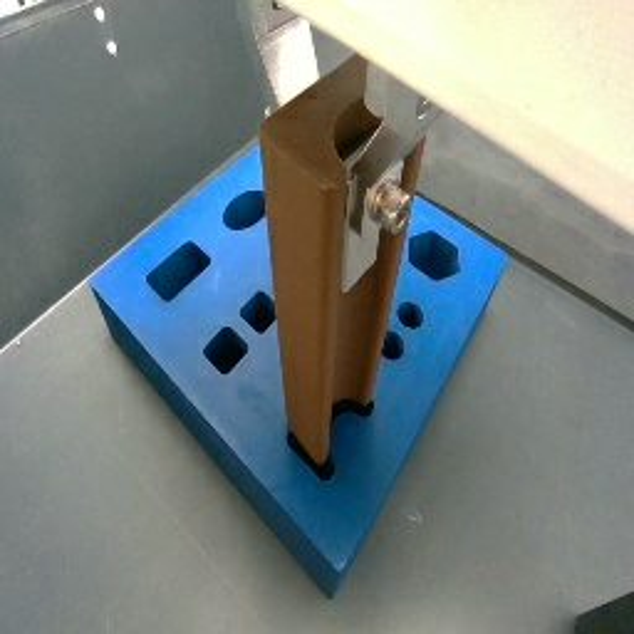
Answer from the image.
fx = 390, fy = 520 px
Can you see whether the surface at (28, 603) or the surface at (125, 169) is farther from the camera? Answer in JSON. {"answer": "surface at (125, 169)"}
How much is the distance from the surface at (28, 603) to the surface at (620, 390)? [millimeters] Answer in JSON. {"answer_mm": 431}
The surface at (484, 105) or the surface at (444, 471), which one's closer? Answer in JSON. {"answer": "surface at (484, 105)"}
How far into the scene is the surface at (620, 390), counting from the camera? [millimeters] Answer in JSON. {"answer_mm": 310}
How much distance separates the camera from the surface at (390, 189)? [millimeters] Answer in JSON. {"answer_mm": 111}
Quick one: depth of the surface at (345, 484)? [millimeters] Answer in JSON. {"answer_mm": 213}
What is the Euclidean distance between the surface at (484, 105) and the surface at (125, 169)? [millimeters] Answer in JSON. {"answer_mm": 360}
